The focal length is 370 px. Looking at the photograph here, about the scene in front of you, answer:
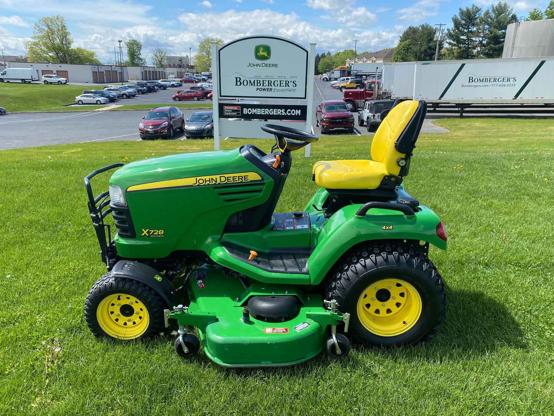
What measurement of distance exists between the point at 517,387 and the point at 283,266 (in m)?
1.81

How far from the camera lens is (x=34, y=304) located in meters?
3.46

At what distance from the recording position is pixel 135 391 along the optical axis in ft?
8.19

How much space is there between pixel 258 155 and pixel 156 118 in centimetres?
1647

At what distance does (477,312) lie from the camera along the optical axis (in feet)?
11.0

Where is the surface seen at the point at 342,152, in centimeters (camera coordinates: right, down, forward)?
(193, -163, 1089)

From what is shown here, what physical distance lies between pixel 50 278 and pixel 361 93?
29.4 m

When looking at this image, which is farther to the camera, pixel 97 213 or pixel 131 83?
pixel 131 83

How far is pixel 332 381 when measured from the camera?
8.50ft

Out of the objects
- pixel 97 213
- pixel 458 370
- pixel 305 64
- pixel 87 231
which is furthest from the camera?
pixel 305 64

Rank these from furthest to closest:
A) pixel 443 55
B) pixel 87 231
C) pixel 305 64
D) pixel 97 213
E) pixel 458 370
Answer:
1. pixel 443 55
2. pixel 305 64
3. pixel 87 231
4. pixel 97 213
5. pixel 458 370

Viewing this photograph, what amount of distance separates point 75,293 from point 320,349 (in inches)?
97.2

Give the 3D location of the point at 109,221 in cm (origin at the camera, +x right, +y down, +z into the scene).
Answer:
(-243, 19, 541)

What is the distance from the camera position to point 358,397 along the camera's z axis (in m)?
2.47

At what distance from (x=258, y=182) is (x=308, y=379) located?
150 cm

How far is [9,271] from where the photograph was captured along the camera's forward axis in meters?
4.01

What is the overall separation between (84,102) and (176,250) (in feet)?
147

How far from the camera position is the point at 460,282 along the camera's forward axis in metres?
3.82

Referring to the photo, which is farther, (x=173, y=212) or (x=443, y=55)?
(x=443, y=55)

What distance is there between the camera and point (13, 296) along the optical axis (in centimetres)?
358

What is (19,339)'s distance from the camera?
3008 mm

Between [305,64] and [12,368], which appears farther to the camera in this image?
[305,64]

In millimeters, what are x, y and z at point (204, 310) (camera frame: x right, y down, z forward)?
(-563, 793, 2895)
